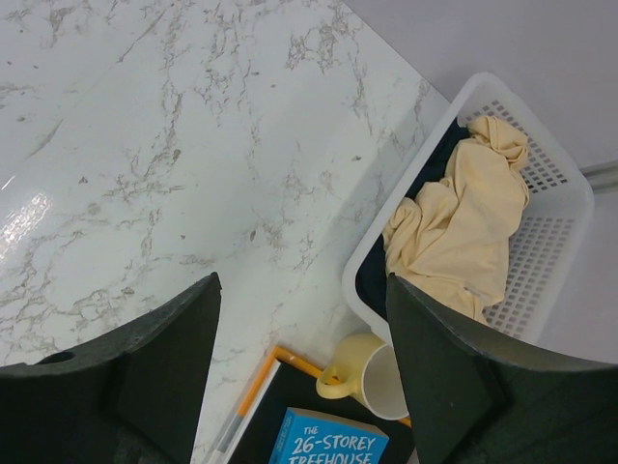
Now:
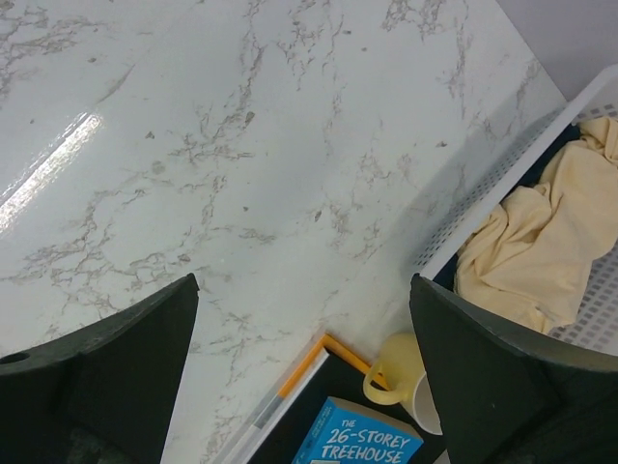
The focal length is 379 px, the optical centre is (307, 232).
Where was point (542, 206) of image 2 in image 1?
[449, 196]
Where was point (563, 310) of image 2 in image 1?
[490, 288]
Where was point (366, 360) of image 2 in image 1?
[321, 366]
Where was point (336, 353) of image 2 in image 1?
[288, 362]
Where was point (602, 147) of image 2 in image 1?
[488, 141]
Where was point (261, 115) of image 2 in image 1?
[187, 151]
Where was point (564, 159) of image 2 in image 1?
[459, 155]
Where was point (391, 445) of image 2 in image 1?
[358, 447]
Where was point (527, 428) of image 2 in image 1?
on the gripper
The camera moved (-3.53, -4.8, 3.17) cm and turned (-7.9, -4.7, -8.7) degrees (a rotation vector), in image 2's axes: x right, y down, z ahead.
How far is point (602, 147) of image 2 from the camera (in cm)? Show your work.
In image 1: (488, 141)
Lens distortion: small
With the camera's turn undone = (488, 141) rotated by (7.9, 4.7, 8.7) degrees = (553, 112)
Shift in x = 553 − 602 = -49 px
Pixels from centre = 553 − 307 = 246 px
Depth = (focal length × move right − pixels from centre × move ahead) ÷ shift = (379 × (-3.53) − 246 × 3.17) ÷ (-49) = (-1337.87 − 779.82) ÷ (-49) = -2117.69 ÷ (-49) = 43.2 cm
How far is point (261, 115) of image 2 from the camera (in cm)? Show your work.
In image 1: (187, 151)
Lens distortion: small
With the camera's turn undone = (187, 151) rotated by (7.9, 4.7, 8.7) degrees = (234, 81)
Shift in y = 81 − 115 = -34 px
Pixels from centre = 81 − 232 = -151 px
Depth = (focal length × move down − pixels from centre × move ahead) ÷ shift = (379 × (-4.8) − (-151) × 3.17) ÷ (-34) = (-1819.2 − (-478.67)) ÷ (-34) = -1340.53 ÷ (-34) = 39.4 cm
